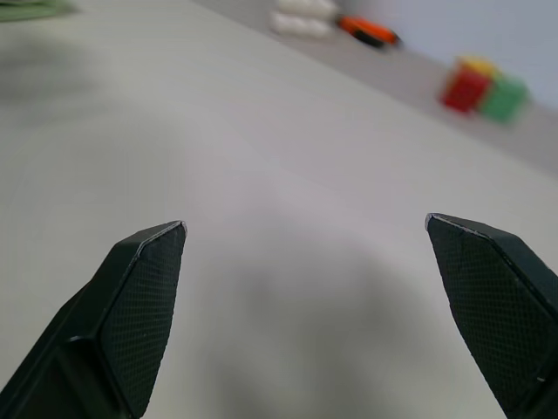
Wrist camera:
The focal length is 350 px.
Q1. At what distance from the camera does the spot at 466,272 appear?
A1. 8.1 cm

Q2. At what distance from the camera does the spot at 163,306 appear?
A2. 8.2 cm

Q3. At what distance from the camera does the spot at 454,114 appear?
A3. 37.5 cm

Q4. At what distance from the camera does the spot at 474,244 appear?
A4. 7.8 cm

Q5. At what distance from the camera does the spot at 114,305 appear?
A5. 6.1 cm

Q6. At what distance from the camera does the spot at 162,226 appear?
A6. 9.6 cm

